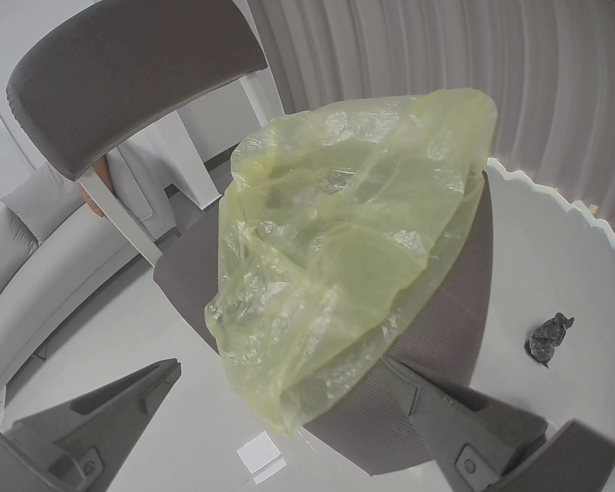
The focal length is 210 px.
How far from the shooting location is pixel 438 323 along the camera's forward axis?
0.140 m

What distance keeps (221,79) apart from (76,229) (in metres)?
0.930

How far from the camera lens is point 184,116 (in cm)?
128.4

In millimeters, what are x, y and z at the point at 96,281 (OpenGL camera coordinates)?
(-1010, -165, -721)

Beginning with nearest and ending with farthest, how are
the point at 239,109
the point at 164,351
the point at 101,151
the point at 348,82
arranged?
the point at 101,151 → the point at 164,351 → the point at 348,82 → the point at 239,109

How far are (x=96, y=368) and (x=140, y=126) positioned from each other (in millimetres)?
1034

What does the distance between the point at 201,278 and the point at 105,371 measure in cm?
91.9

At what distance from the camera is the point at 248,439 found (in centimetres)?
40.7

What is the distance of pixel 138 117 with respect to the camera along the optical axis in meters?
0.189

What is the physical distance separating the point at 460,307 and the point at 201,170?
3.680 feet

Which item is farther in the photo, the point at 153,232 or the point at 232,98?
the point at 232,98

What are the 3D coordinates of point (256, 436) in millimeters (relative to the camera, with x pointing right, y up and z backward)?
(-111, -483, -411)

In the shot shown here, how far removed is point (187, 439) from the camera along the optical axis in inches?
15.79

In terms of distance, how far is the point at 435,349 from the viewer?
0.129 m

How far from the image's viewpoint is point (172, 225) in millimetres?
901

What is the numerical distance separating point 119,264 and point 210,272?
984mm

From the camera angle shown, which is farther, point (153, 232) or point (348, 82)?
point (348, 82)

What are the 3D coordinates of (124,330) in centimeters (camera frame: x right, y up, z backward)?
(-79.8, -37.2, -68.6)

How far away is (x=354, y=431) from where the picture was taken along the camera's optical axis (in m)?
0.109

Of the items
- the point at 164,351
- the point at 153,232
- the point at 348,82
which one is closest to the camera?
the point at 164,351

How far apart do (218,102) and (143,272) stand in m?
1.382

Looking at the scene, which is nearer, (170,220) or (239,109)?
(170,220)

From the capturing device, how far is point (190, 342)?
24.51 inches
